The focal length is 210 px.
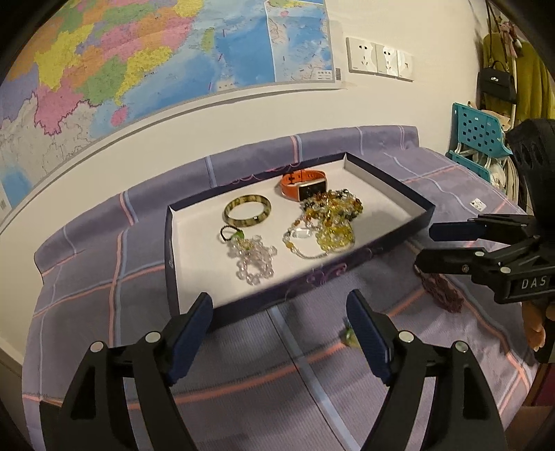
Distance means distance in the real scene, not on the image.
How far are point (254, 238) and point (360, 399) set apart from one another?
0.188 m

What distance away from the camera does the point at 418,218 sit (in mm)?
196

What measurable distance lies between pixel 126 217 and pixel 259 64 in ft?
1.194

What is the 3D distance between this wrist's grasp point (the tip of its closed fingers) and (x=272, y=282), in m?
0.063

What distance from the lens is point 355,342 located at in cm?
14.1

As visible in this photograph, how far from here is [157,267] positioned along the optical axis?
219 millimetres

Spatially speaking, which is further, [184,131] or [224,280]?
[184,131]

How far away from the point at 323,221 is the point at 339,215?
1.9 centimetres

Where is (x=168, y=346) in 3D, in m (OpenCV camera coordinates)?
(-0.043, 0.041, 0.067)

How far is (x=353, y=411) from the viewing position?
10.4cm

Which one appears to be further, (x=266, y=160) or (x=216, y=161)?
(x=266, y=160)

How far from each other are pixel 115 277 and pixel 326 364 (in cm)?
26.1

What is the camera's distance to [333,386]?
121 millimetres

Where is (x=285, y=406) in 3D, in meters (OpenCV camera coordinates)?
(0.005, 0.115, 0.114)

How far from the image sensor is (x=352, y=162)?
0.326 meters

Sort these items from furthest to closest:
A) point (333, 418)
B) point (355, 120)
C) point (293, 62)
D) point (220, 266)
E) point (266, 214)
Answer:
point (355, 120) > point (293, 62) > point (266, 214) > point (220, 266) > point (333, 418)

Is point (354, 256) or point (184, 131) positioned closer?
point (354, 256)

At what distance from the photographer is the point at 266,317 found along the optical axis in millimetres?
170

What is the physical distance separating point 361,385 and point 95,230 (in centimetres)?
46.1

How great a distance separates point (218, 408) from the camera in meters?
0.114

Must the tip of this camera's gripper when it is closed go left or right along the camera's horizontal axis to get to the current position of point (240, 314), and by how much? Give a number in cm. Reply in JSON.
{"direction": "left", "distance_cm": 3.0}

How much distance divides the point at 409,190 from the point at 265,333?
0.245 meters

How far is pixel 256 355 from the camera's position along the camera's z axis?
0.477 ft

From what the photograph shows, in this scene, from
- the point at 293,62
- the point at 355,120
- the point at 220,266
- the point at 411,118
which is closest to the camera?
the point at 220,266

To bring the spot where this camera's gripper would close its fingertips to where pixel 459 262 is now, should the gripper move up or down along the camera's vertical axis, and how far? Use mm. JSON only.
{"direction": "up", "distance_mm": 20}

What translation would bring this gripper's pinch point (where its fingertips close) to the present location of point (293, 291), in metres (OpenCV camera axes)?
(0.013, 0.007, 0.040)

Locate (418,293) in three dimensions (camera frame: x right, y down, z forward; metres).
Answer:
(0.132, 0.050, 0.163)
